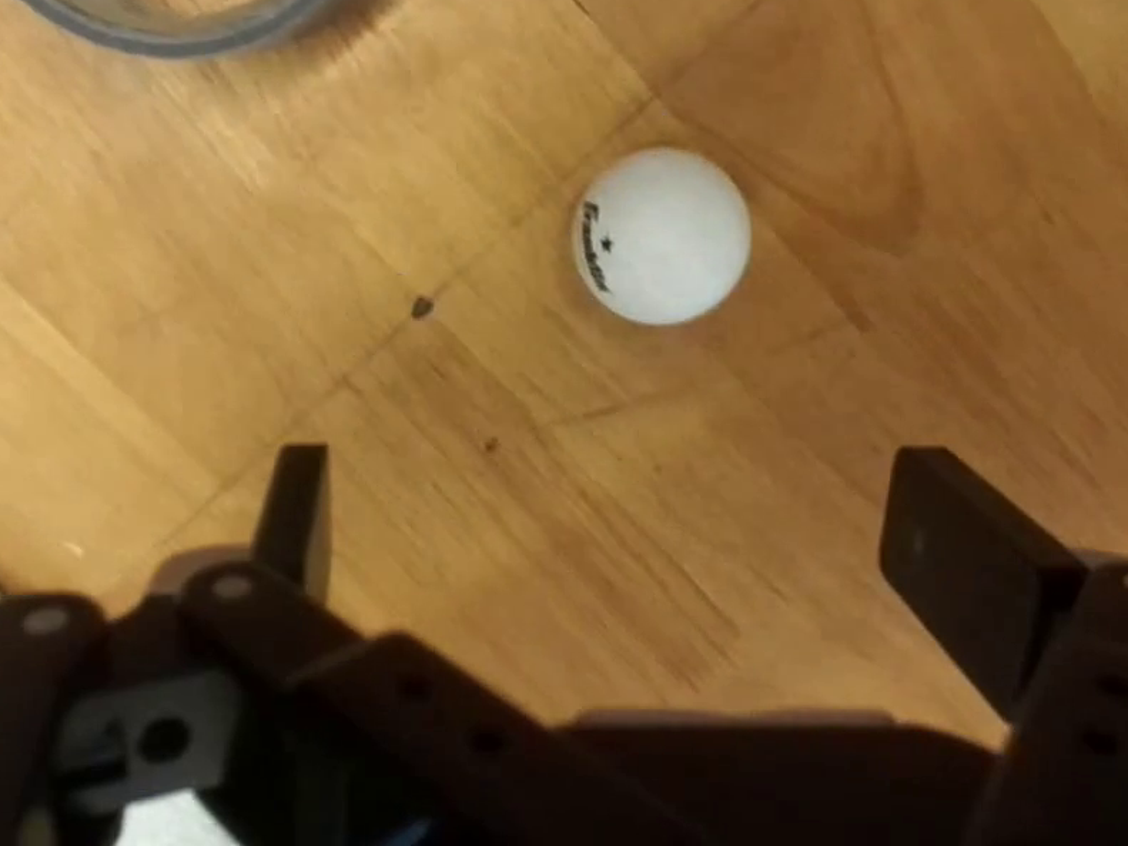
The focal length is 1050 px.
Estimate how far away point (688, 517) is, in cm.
28.5
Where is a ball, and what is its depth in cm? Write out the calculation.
Position in the image: (660, 241)
Opposite edges: (592, 290), (733, 184)
Span in pixels = sqrt((733 - 592)**2 + (290 - 184)**2) = 176 px
Physical span ~ 3.9 cm
Depth = focal length * physical span / span in pixels = 1050 * 3.9 / 176 = 23.3 cm
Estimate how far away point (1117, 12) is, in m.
0.243
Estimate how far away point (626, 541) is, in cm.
28.8
